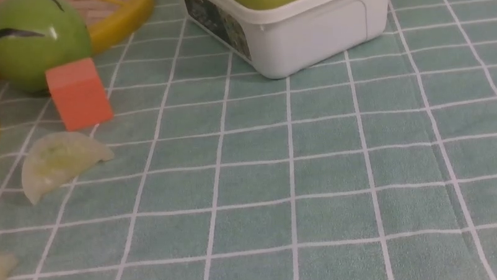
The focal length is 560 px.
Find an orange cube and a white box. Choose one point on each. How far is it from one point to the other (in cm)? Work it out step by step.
Orange cube: pixel (75, 84), depth ≈ 40.3 cm
White box: pixel (284, 38), depth ≈ 41.7 cm
Gap in the image plane ≈ 15.4 cm
Depth gap = 41.7 − 40.3 = 1.4 cm
Distance = √(gap in the image plane² + depth gap²) = √(15.4² + 1.4²) = 15.5 cm
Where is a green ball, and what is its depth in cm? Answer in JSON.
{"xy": [36, 36], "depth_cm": 42.5}
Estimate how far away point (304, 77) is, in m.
0.440
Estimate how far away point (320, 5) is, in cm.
41.5
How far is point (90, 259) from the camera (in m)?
0.322
